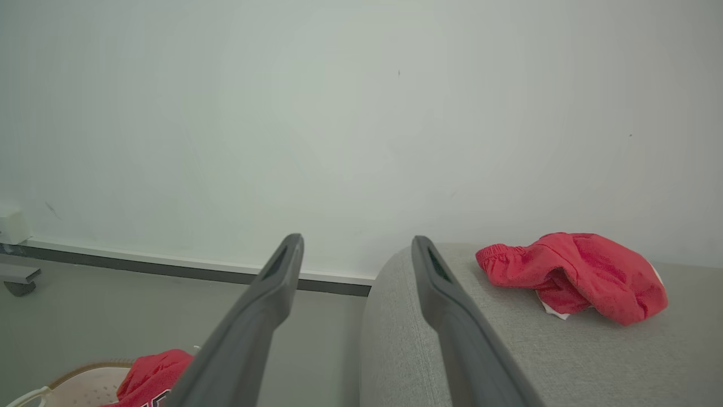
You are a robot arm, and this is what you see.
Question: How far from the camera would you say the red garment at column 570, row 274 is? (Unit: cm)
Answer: The depth is 27.3 centimetres.

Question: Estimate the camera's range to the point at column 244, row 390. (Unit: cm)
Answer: It's about 6.4 centimetres away.

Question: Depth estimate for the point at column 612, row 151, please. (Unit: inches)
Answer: About 24.4 inches from the camera.

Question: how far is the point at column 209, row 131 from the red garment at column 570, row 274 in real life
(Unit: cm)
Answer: 70.0 centimetres or so.

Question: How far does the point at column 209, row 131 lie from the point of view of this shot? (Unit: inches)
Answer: It's roughly 24.3 inches from the lens.

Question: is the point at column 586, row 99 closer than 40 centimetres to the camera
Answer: No.

